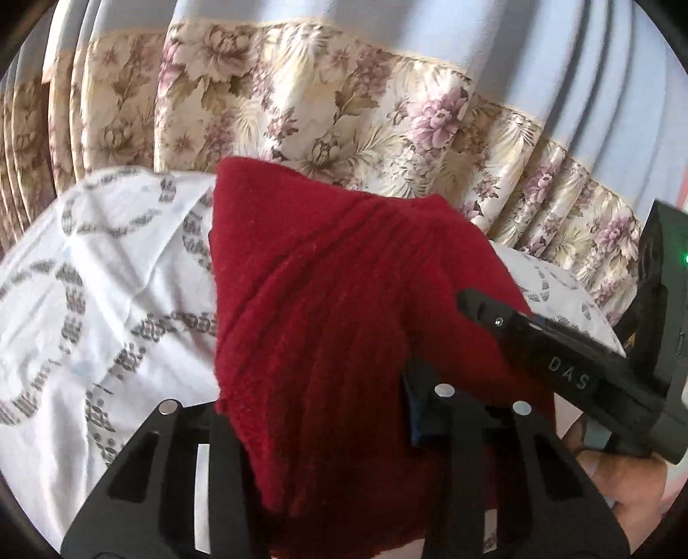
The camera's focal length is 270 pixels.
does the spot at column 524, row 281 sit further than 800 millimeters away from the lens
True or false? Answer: false
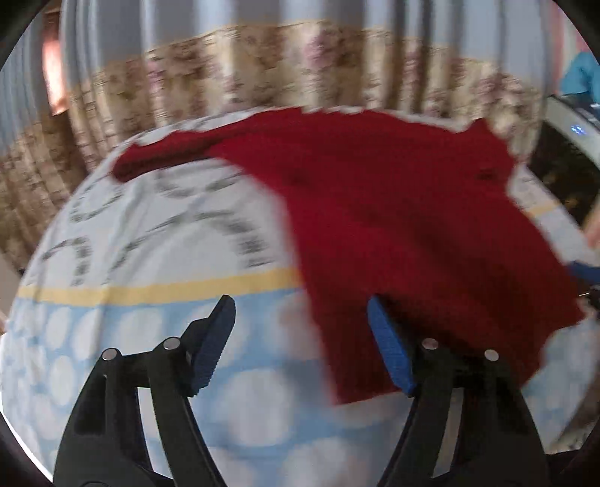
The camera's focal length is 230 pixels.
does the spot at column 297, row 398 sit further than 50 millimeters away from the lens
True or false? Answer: true
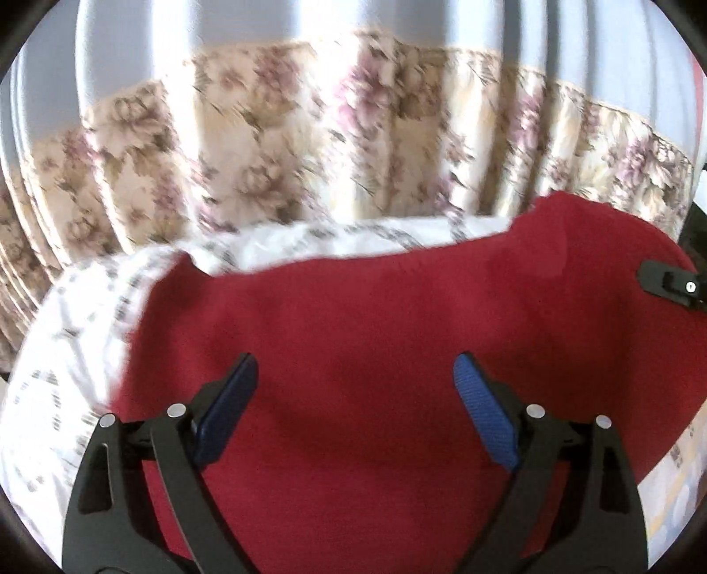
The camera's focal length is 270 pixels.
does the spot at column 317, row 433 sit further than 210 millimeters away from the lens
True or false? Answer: false
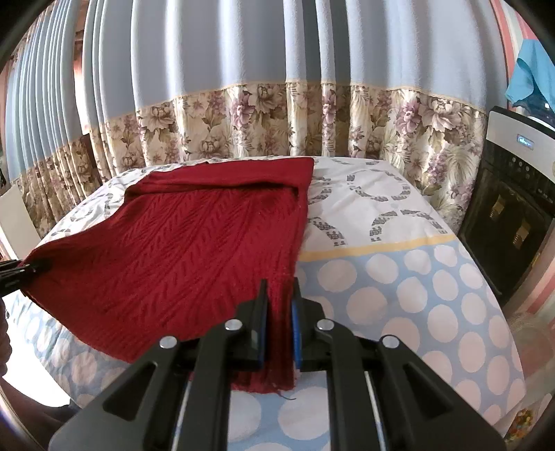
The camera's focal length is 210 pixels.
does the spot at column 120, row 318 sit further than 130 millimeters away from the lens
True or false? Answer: true
